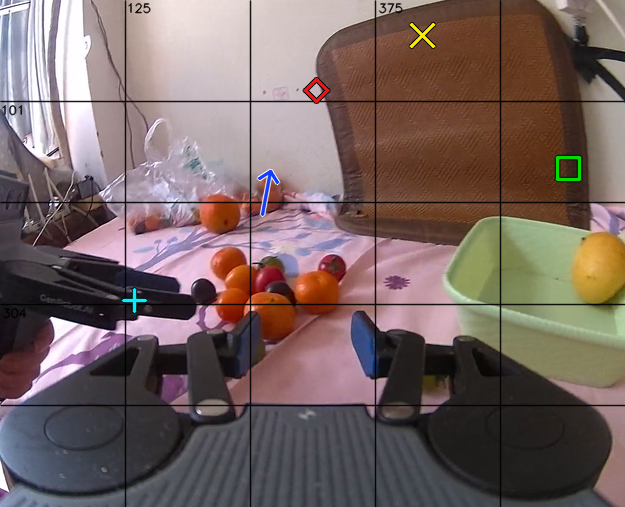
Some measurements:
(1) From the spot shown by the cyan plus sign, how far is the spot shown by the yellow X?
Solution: 0.449 meters or so.
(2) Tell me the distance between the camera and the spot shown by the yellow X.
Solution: About 0.333 meters.
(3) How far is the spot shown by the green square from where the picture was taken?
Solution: The spot shown by the green square sits about 0.295 meters away.
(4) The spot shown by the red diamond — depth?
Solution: It's roughly 0.482 meters from the lens.
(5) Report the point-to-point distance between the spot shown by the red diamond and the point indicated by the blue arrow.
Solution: Close to 0.197 meters.
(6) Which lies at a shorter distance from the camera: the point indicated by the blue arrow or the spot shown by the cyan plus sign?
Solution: Looks like the spot shown by the cyan plus sign.
